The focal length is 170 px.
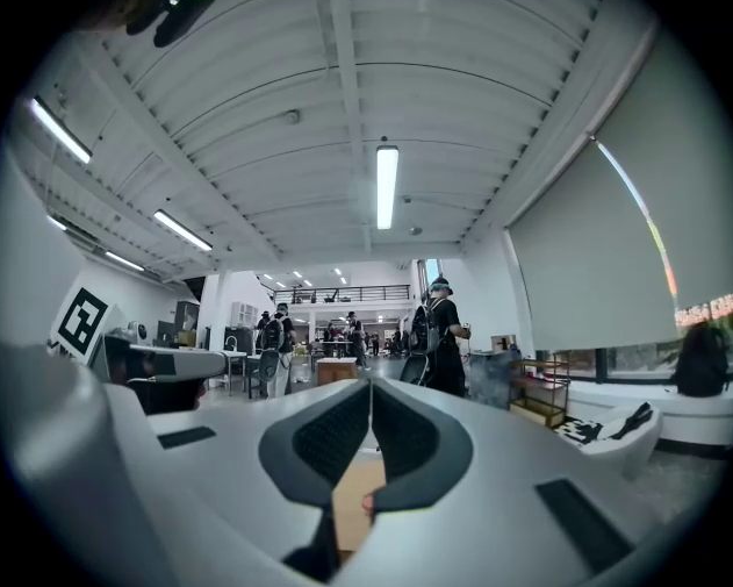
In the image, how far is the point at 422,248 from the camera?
329.6cm

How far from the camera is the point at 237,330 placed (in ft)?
10.815

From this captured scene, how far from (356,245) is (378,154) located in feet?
7.001

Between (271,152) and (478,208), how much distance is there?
281.8cm

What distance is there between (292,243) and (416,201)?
91.63 inches

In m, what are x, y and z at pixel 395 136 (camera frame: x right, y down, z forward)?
(0.266, -1.497, 1.330)

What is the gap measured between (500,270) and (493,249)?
0.358 metres

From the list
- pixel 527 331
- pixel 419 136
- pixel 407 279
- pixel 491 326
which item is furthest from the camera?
pixel 407 279

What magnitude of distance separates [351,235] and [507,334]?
2.927 meters

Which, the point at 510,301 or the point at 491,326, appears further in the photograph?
the point at 491,326

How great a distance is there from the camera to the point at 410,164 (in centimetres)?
163.9

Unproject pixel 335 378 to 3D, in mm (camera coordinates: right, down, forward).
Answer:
(-491, 1315, 2551)

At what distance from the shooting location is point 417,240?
3192 mm

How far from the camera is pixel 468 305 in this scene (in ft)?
10.482

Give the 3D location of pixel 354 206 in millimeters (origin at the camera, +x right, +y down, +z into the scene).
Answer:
(-166, -1212, 2292)

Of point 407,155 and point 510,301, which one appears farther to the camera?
point 510,301

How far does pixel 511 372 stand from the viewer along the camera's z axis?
1.642 metres

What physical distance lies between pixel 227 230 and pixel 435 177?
10.954 ft

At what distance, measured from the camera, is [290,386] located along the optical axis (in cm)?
287.2

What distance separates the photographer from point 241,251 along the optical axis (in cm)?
319.9

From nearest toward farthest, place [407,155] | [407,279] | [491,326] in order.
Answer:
1. [407,155]
2. [491,326]
3. [407,279]

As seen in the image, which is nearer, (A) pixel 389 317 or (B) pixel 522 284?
(B) pixel 522 284

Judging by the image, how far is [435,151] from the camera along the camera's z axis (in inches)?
57.37
